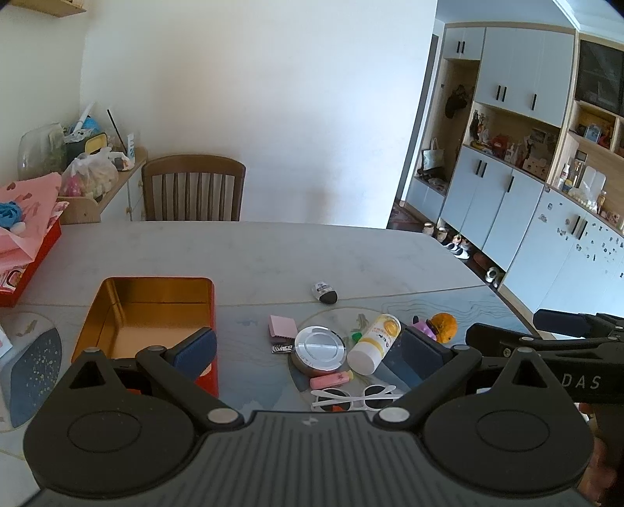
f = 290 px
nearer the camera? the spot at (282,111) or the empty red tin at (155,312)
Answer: empty red tin at (155,312)
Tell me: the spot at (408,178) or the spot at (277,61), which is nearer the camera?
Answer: spot at (277,61)
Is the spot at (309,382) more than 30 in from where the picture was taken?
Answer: No
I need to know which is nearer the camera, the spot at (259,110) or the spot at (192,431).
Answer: spot at (192,431)
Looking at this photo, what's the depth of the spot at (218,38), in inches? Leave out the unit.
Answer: 35.4
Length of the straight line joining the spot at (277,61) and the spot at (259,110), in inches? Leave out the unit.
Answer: 9.5
